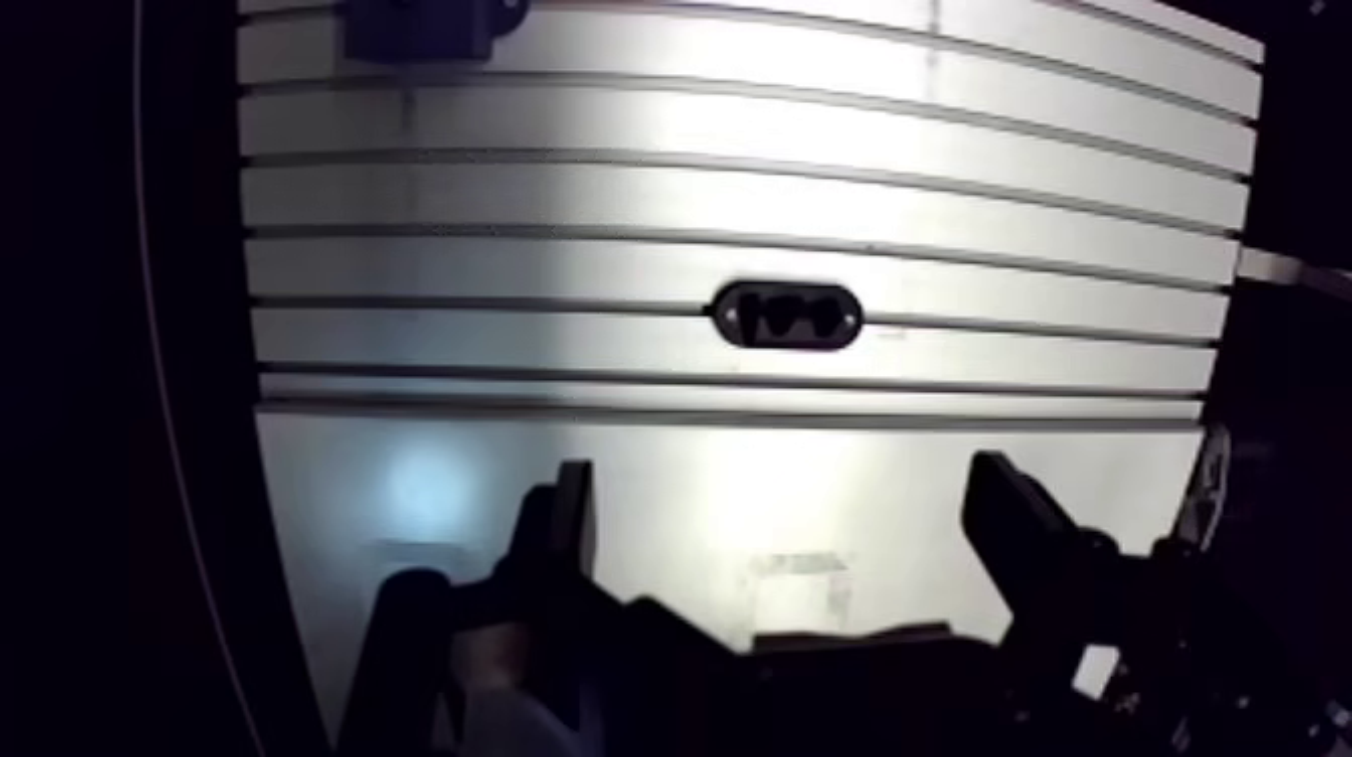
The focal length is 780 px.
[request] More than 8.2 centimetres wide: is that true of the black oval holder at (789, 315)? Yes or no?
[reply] No
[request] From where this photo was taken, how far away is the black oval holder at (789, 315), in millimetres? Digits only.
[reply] 502
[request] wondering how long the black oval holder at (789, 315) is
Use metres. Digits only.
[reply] 0.108
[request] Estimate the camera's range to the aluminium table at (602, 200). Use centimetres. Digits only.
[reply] 48.8
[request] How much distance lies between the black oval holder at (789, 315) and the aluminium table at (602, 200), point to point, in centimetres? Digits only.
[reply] 14.3
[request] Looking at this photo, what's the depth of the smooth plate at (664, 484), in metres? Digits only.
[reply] 0.556
